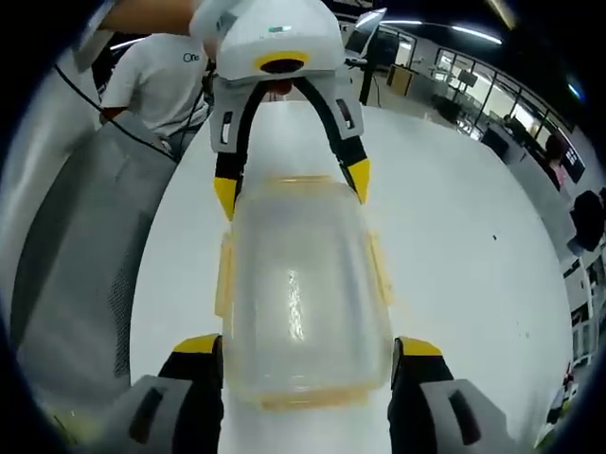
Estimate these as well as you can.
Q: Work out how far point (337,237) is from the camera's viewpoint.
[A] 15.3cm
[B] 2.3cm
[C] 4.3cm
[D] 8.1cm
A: A
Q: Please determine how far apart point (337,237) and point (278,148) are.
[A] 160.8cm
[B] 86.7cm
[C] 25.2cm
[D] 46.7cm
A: C
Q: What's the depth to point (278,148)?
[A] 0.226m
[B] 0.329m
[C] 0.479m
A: B
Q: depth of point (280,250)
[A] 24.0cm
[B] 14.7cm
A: B
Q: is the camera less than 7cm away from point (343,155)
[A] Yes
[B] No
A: B
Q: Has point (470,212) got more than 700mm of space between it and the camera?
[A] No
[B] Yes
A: A
